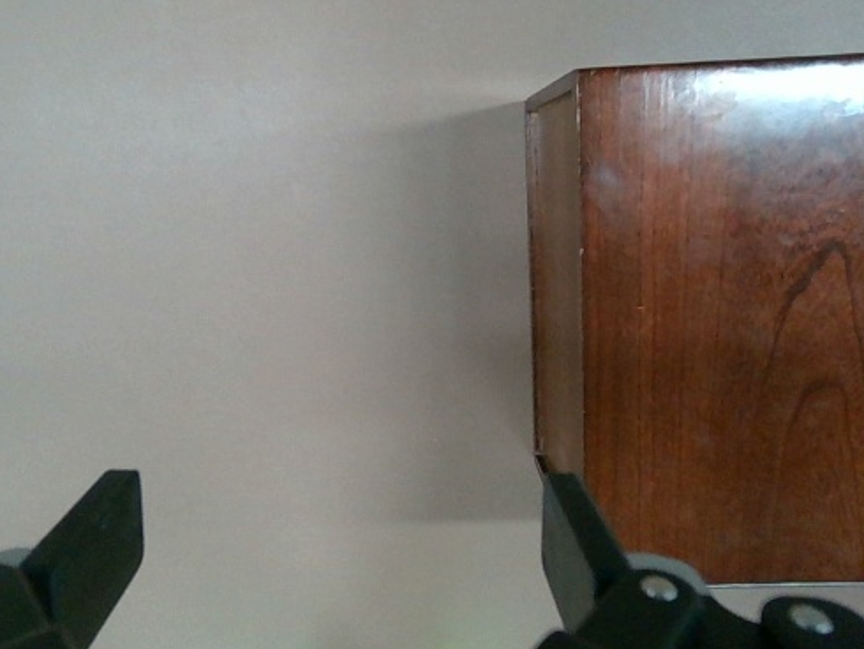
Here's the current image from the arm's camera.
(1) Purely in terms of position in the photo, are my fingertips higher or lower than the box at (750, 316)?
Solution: Lower
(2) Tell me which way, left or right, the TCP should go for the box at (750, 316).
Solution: Right
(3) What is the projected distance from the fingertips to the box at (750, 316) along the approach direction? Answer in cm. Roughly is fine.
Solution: Roughly 27 cm
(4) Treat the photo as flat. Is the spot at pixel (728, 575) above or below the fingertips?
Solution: Below
